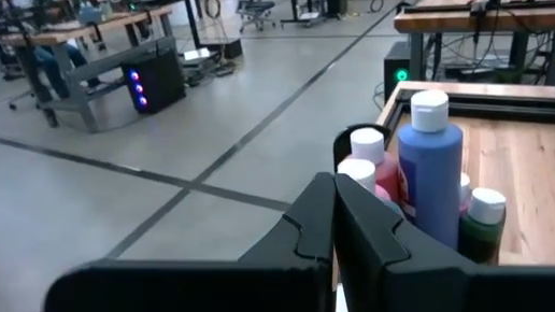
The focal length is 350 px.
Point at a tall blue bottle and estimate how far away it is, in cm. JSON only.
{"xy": [430, 138], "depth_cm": 26.5}
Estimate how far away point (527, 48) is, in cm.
248.9
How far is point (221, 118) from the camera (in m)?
3.028
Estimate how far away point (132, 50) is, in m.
3.289
